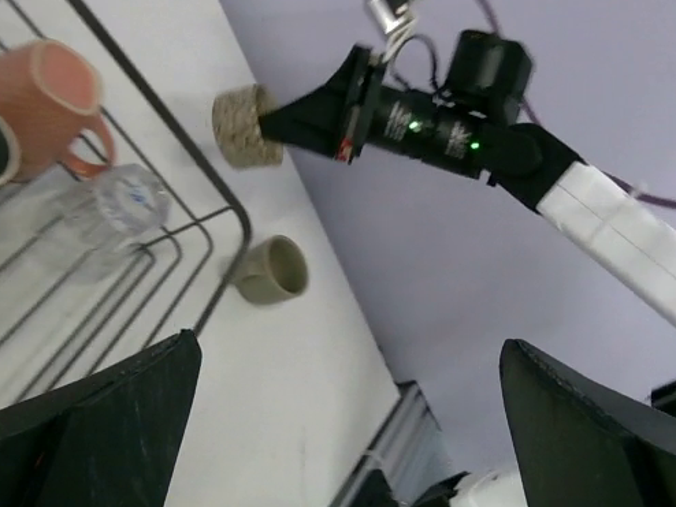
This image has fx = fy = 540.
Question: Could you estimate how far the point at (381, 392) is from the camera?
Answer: It's roughly 72.2 centimeters from the lens.

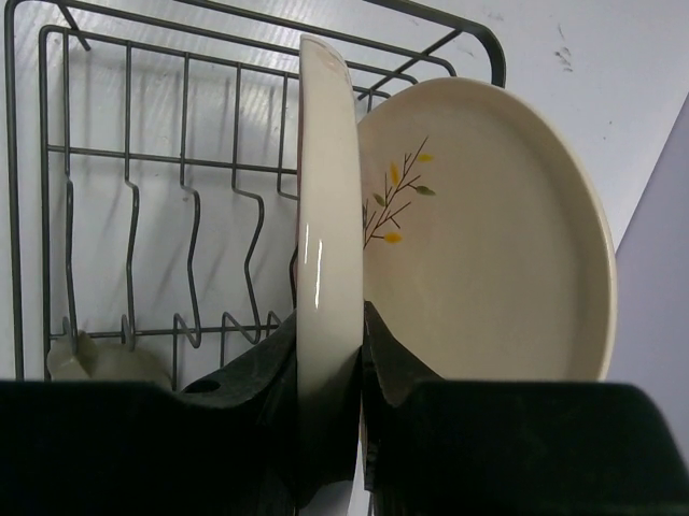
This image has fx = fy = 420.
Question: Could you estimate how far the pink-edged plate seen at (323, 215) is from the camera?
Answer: It's roughly 10.2 centimeters from the lens.

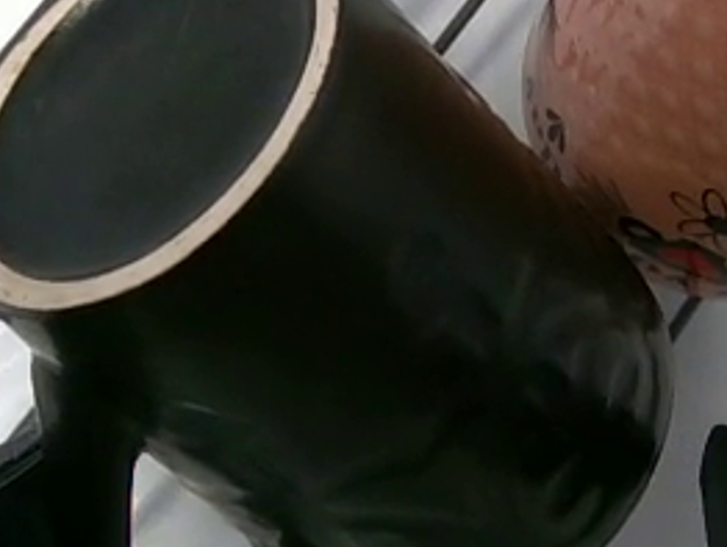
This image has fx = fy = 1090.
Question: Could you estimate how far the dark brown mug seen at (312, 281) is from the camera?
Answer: It's roughly 10.3 centimeters from the lens.

